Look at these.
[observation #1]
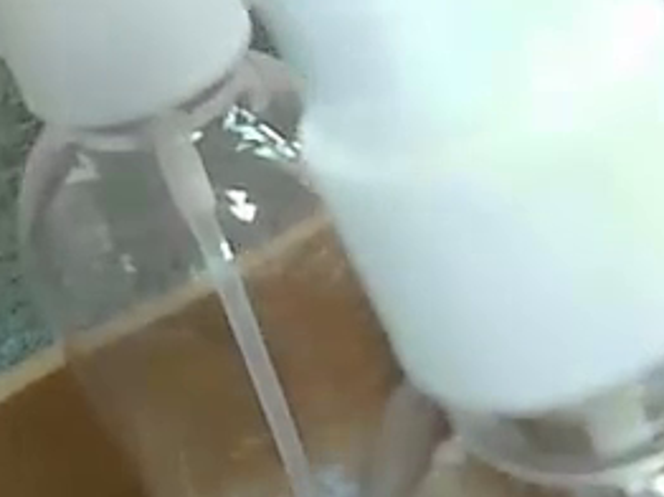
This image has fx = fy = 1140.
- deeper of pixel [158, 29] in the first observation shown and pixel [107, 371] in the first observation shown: Pixel [107, 371] in the first observation shown
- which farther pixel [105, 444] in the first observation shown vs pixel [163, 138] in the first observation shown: Pixel [105, 444] in the first observation shown
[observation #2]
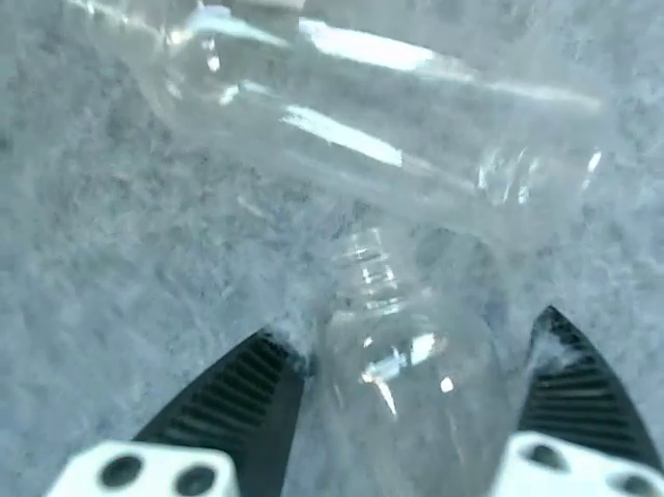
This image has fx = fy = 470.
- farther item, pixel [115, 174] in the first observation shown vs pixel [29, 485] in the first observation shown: Pixel [29, 485] in the first observation shown
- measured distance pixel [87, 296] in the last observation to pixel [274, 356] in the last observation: 6 cm
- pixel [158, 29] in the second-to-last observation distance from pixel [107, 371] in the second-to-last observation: 4 cm
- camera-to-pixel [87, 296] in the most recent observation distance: 13 cm
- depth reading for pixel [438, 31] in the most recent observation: 13 cm
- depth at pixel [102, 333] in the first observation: 13 cm
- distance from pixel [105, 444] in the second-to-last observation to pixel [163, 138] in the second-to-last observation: 9 cm
